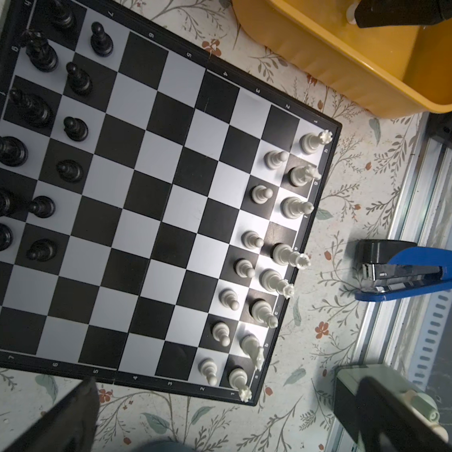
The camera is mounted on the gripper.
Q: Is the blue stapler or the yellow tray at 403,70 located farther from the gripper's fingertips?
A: yellow tray
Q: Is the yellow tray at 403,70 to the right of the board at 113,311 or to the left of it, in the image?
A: right
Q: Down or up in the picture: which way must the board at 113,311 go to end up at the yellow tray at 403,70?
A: up
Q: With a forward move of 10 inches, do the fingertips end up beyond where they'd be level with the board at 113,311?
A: Yes
